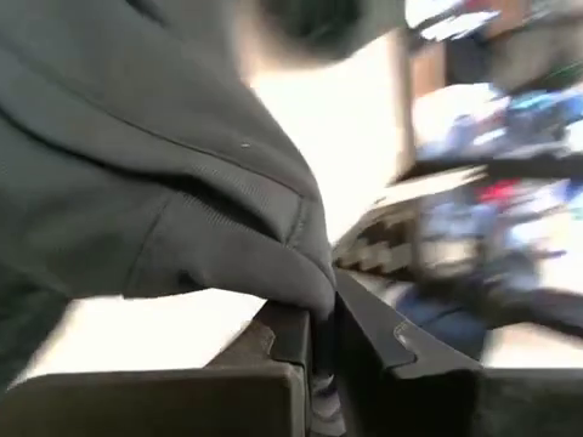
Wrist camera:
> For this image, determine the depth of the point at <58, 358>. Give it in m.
Estimated at 0.224 m.
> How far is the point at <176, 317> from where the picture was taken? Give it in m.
About 0.297 m from the camera.
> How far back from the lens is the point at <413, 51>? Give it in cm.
Depth: 61.5 cm.
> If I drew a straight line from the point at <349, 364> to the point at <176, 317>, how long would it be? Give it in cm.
24.6 cm or so.
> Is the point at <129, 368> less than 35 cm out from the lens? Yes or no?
yes
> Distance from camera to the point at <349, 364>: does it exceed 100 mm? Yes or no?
no
